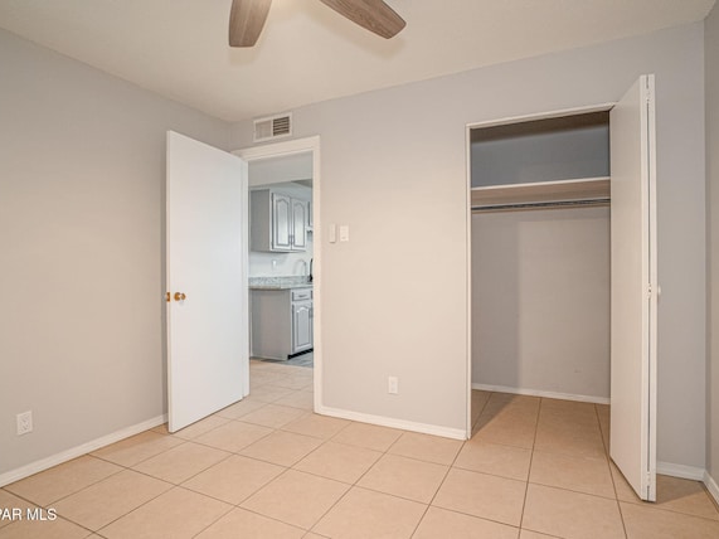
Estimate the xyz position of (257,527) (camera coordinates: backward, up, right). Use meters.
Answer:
(-1.74, -1.16, -0.46)

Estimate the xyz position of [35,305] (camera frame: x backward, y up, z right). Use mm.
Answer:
(-2276, -208, -1875)

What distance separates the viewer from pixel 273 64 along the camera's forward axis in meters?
2.51

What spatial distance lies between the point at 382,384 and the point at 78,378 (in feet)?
6.52

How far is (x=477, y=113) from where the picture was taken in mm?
2526

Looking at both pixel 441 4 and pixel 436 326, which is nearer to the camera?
pixel 441 4

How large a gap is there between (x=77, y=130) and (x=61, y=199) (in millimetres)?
462

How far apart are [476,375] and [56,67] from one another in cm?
394

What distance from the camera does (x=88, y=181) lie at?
2534mm

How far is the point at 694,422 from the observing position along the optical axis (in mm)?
2017

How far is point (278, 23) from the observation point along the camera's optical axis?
6.83ft

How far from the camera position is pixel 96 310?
257cm

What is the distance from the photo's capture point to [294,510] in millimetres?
1854

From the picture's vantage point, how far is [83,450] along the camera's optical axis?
2.48 meters

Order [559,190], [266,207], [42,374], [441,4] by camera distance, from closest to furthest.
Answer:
1. [441,4]
2. [42,374]
3. [559,190]
4. [266,207]

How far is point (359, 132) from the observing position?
2.90 meters

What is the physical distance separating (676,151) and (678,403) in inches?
54.7

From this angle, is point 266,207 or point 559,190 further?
point 266,207

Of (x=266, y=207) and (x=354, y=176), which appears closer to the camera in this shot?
(x=354, y=176)

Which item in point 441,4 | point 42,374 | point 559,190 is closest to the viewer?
point 441,4

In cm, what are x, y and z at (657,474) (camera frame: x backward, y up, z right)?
(-210, -116, 169)

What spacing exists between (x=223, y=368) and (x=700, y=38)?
3827 mm

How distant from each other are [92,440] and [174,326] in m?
0.84
